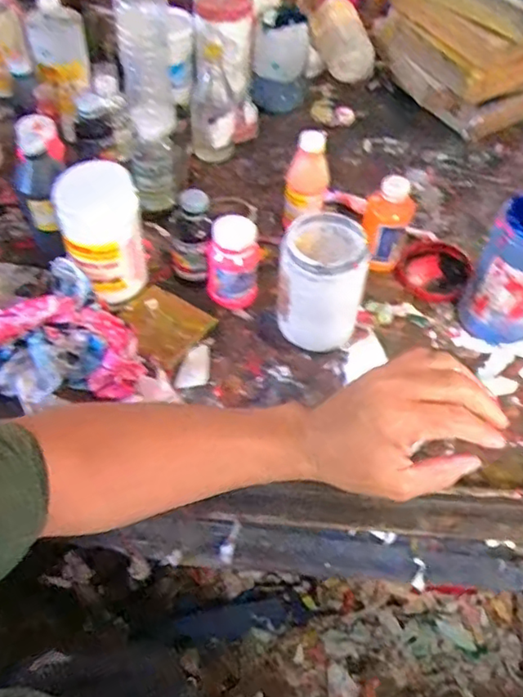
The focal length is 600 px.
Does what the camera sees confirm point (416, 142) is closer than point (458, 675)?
Yes

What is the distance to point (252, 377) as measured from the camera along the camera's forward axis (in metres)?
0.72

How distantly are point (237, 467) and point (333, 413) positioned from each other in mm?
85

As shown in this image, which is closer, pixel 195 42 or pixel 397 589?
pixel 195 42

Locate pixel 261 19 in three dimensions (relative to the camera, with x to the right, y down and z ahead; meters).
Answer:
(-0.002, -0.576, 1.052)

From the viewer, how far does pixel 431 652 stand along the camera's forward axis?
4.632ft

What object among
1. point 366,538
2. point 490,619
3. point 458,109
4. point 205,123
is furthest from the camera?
point 490,619

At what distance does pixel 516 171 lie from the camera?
103.9 centimetres

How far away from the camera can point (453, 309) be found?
2.637 feet

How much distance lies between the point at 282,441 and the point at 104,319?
0.34 metres

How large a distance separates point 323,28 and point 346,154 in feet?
1.10

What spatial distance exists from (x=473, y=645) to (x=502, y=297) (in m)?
1.03

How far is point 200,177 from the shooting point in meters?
0.95

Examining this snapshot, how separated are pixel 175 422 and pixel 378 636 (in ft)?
3.96

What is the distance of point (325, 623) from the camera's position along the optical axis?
57.33 inches

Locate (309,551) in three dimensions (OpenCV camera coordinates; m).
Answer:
(0.061, 0.260, 0.772)

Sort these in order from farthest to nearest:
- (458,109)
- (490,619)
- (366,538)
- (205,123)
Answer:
(490,619) > (458,109) > (205,123) > (366,538)

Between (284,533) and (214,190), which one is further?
(214,190)

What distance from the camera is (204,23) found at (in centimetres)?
94.6

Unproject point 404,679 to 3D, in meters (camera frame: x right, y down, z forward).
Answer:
(0.329, 0.763, 1.399)

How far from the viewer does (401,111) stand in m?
1.11

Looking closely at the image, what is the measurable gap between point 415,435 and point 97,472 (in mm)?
228

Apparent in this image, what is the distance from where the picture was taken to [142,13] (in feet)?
3.02
